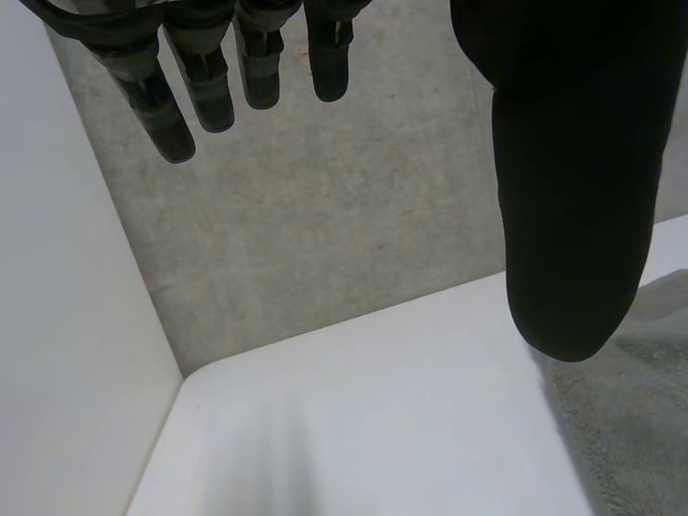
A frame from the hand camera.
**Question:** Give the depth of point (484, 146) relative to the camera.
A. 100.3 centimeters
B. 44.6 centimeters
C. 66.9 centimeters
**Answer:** C.

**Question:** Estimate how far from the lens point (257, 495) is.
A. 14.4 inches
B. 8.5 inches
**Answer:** A.

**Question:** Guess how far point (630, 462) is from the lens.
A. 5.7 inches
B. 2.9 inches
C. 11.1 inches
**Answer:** C.

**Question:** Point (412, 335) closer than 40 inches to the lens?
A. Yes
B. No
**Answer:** A.

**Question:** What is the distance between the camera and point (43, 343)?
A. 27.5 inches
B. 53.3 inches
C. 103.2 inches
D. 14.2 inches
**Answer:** D.

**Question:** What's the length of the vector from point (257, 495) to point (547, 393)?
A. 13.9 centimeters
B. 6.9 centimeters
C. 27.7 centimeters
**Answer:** C.

